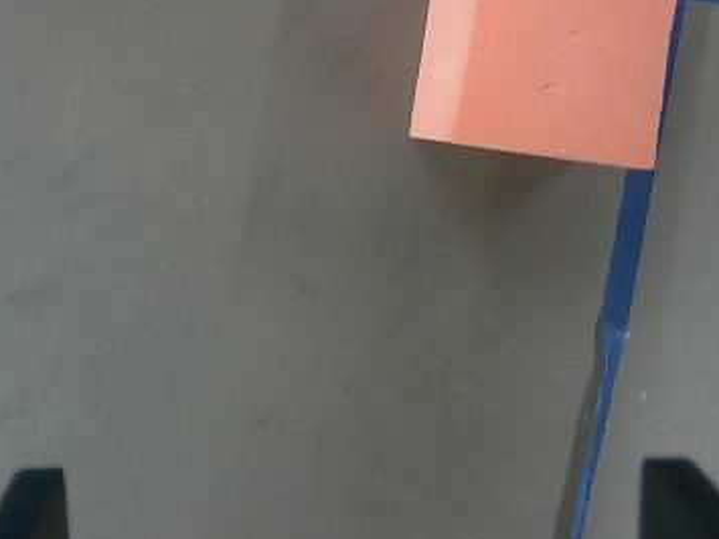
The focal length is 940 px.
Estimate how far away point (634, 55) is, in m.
0.26
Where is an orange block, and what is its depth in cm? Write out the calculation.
Pixel: (545, 51)
Endpoints: (427, 25), (666, 59)
Size in pixels = √((666 − 427)² + (59 − 25)²) = 241 px
Real size ≈ 7.3 cm
Distance = focal length × real size ÷ size in pixels = 940 × 7.3 ÷ 241 = 28.5 cm
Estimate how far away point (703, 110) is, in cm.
31.9
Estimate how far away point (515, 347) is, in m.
0.32
